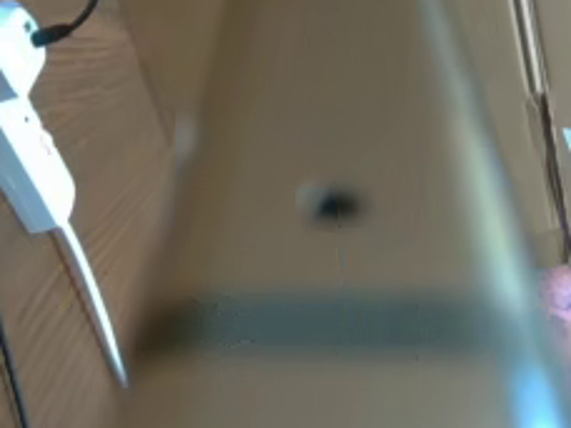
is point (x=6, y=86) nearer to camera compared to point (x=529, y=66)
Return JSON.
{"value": true}
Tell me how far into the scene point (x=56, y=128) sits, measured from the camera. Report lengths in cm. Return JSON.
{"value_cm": 66.4}
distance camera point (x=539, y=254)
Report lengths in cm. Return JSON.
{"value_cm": 101.6}
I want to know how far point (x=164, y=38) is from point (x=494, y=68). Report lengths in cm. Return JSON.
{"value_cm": 37.9}
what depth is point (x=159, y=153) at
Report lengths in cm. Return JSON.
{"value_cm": 91.8}
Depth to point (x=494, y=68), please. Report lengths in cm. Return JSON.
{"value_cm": 94.5}
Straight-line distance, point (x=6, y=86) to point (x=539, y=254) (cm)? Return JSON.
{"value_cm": 71.7}
